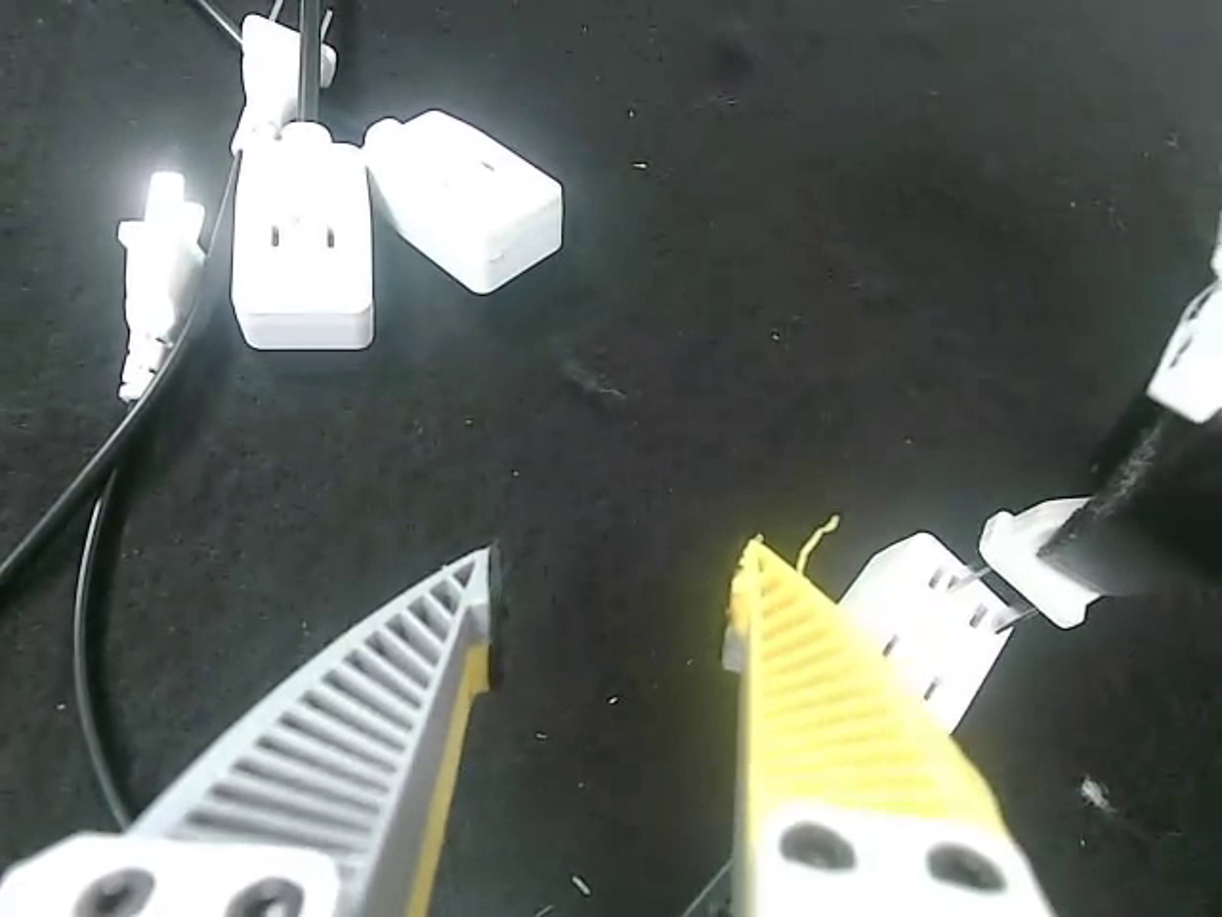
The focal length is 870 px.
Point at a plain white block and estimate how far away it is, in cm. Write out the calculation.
Pixel: (468, 201)
Endpoints: (364, 133), (546, 257)
Apparent size = √((546 - 364)² + (257 - 133)²) = 220 px
True size ≈ 5.9 cm
Distance = focal length · true size / apparent size = 870 · 5.9 / 220 = 23.3 cm
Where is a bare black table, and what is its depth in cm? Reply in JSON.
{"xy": [764, 287], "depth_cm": 25.2}
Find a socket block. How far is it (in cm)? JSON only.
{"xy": [927, 612], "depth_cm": 18.7}
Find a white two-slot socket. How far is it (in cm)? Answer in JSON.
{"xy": [302, 230], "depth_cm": 21.0}
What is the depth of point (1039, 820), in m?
0.189
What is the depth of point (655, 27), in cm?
30.4
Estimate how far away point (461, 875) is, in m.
0.166
